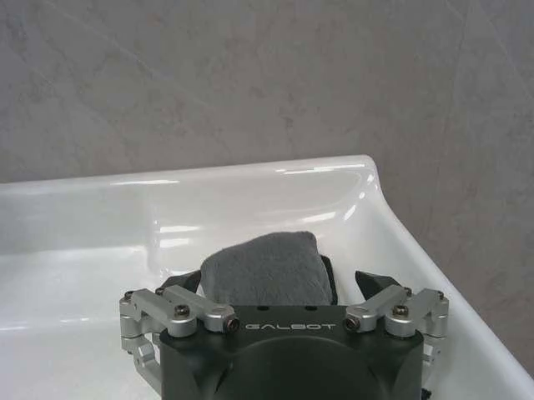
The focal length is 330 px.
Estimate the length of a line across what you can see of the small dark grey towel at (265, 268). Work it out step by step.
True size ≈ 9.1 cm
Edges: (201, 270), (324, 268)
Size in the image = sqrt((324 - 201)^2 + (270 - 268)^2) = 123 px
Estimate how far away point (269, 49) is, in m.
0.28
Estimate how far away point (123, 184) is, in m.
0.31
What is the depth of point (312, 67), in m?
0.29
